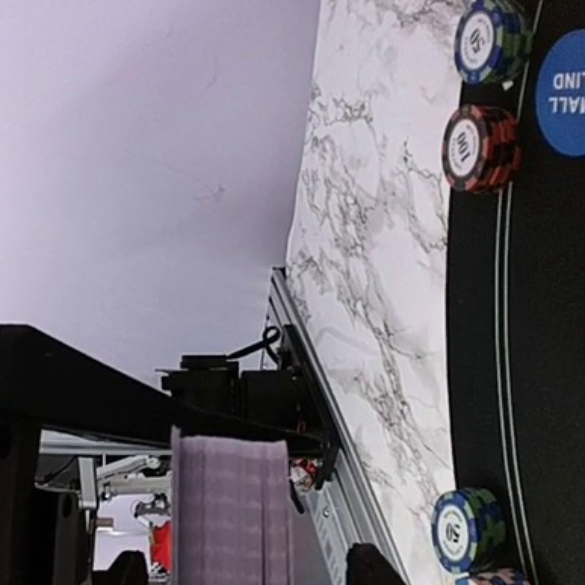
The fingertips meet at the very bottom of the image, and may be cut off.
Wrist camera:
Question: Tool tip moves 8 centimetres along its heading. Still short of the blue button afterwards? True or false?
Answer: true

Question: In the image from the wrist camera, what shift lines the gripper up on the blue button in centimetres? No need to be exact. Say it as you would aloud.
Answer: right by twelve centimetres and up by ten centimetres

